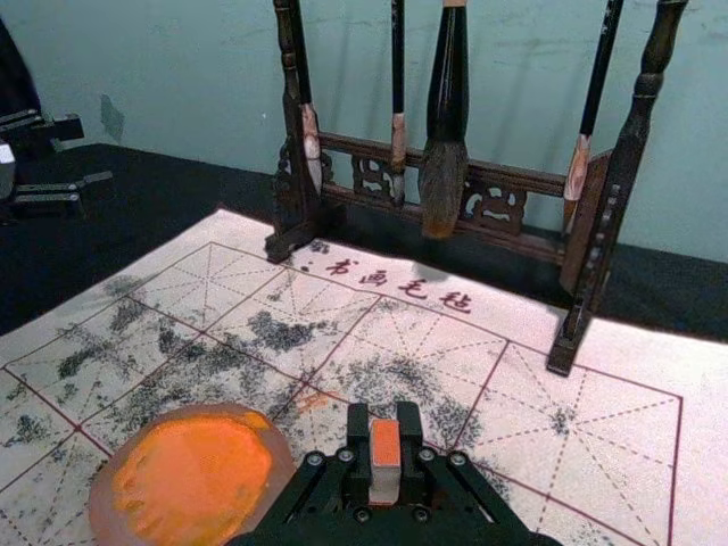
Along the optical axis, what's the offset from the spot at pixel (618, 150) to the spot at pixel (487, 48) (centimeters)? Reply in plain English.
With the spot at pixel (618, 150) set to zero depth, the spot at pixel (487, 48) sits at 13.8 centimeters.

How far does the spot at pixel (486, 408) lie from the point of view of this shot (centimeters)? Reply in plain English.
The distance between the camera and the spot at pixel (486, 408) comes out to 26.0 centimeters.

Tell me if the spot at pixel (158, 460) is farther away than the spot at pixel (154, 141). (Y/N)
N.

